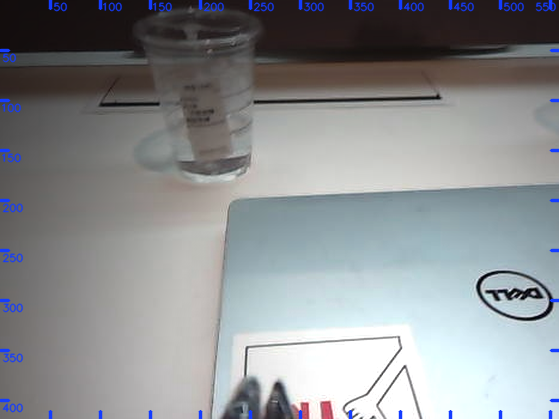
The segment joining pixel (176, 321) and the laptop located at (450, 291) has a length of 15.7 centimeters.
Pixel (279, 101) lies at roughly 59.6 centimeters from the camera.
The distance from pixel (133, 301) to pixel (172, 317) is 3.0 centimeters.
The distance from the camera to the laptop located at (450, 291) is 30.2 centimeters.
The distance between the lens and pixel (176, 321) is 32.1 centimeters.
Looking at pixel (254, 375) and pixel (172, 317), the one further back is pixel (172, 317).
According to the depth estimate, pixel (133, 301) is 33.6 centimeters from the camera.
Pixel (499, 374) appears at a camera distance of 25.5 centimeters.
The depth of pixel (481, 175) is 44.7 centimeters.
